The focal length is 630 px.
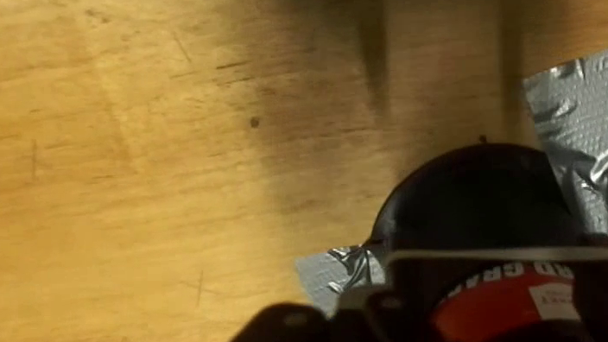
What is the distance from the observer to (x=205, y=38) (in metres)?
0.244

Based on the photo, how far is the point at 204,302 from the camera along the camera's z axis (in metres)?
0.296

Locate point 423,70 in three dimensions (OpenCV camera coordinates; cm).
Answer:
(4.6, -3.9, 24.0)

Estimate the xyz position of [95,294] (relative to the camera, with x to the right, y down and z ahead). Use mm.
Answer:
(-93, 56, 299)

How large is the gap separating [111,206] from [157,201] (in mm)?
20

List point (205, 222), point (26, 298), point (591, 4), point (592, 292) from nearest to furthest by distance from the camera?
point (592, 292) < point (591, 4) < point (205, 222) < point (26, 298)

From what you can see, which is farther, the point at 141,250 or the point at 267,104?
the point at 141,250

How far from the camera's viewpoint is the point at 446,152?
0.833 ft

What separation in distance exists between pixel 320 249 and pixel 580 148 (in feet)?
0.387

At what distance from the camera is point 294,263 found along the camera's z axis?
28.3 centimetres

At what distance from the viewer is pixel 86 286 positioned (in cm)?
29.7

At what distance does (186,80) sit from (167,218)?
62 mm

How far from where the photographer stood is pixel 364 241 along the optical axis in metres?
0.276

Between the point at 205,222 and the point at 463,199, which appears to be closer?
the point at 463,199

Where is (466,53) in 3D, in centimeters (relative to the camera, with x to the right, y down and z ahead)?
(6.2, -4.5, 23.6)

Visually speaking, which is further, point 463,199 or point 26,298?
point 26,298

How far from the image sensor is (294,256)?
0.282m

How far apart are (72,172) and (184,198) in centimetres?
4.5

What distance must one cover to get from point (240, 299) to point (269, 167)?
0.223ft

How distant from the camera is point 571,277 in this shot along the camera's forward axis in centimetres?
17.5

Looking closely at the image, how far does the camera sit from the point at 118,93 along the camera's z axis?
256mm

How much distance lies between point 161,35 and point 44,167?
7.7 cm

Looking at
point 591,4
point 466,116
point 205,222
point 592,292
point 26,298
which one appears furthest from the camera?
point 26,298
